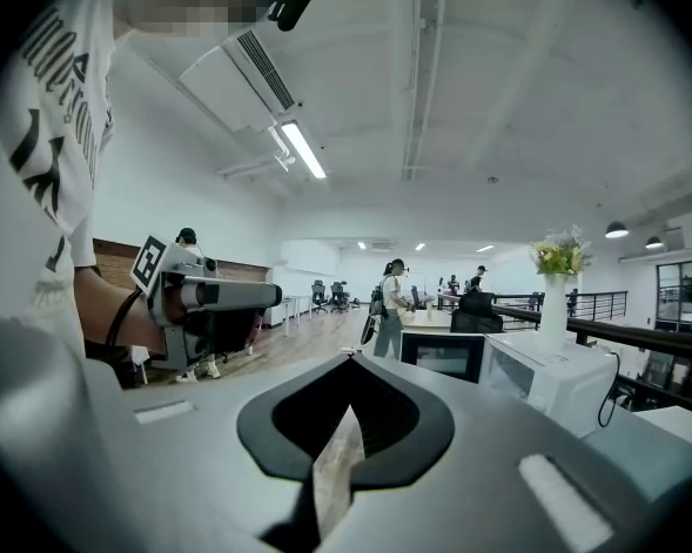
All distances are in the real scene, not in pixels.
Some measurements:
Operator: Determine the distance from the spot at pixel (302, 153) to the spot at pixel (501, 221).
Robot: Measured in 3D, the distance from the spot at pixel (302, 153) to the spot at pixel (501, 221) is 376 cm.
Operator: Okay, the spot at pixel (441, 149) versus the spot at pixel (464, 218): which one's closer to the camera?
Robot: Measured from the camera, the closer of the spot at pixel (441, 149) and the spot at pixel (464, 218) is the spot at pixel (441, 149).
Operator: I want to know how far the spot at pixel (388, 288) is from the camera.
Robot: The estimated depth of the spot at pixel (388, 288) from the camera is 213 cm.
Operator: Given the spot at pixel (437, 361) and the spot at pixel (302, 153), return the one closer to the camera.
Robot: Of the spot at pixel (437, 361) and the spot at pixel (302, 153), nearest the camera position is the spot at pixel (437, 361).
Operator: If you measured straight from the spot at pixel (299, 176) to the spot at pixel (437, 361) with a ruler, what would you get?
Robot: The direct distance between the spot at pixel (299, 176) and the spot at pixel (437, 361) works out to 373 cm.
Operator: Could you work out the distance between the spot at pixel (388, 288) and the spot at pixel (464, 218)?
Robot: The straight-line distance between the spot at pixel (388, 288) and the spot at pixel (464, 218) is 236 cm.
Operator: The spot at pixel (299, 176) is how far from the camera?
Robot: Along the camera's viewing axis, the spot at pixel (299, 176) is 323 cm out.
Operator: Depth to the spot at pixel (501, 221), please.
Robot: The estimated depth of the spot at pixel (501, 221) from the camera is 273 cm.
